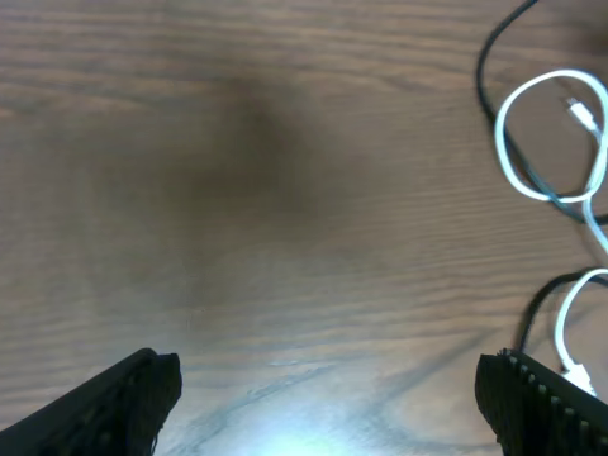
Is the spot at x=112, y=383 nearer the camera than the spot at x=512, y=27, or is it the reverse? Use a full sentence. -> Of the spot at x=112, y=383 and the spot at x=512, y=27, the one in front from the camera's view is the spot at x=112, y=383.
Please report the distance between the lens and the spot at x=12, y=88. Use a full sentence. -> The spot at x=12, y=88 has a depth from the camera of 263 millimetres.
The spot at x=84, y=20 is how far from the spot at x=512, y=27? Use a full sentence. -> The distance from the spot at x=512, y=27 to the spot at x=84, y=20 is 323 millimetres.
Depth reading at the spot at x=156, y=340? Use a full sentence. -> Along the camera's viewing axis, the spot at x=156, y=340 is 246 millimetres out.
How far does the camera sit from the spot at x=84, y=20? Use a full sentence. -> The spot at x=84, y=20 appears at a camera distance of 278 millimetres.
Depth of the spot at x=485, y=437 from the viewer? Use a full sentence. -> The spot at x=485, y=437 lies at roughly 260 millimetres from the camera.
Let me know the depth of the spot at x=210, y=90. Use a full sentence. -> Seen from the camera, the spot at x=210, y=90 lies at a depth of 281 millimetres.
